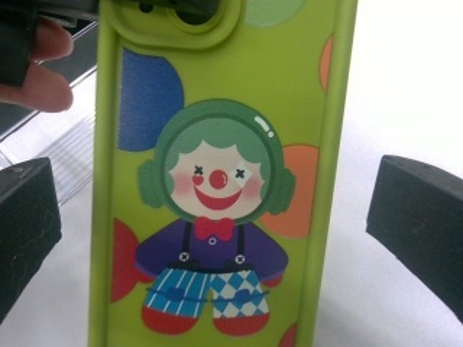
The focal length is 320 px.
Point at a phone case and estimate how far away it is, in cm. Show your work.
Pixel: (222, 87)
Opposite edges: (94, 169), (334, 177)
Size in the image = √((334 - 94)² + (177 - 169)²) = 240 px
Actual size ≈ 6.6 cm
Distance = focal length · actual size / size in the image = 320 · 6.6 / 240 = 8.8 cm
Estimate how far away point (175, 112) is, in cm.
8.1
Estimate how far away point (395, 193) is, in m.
0.091
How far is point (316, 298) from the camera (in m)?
0.087
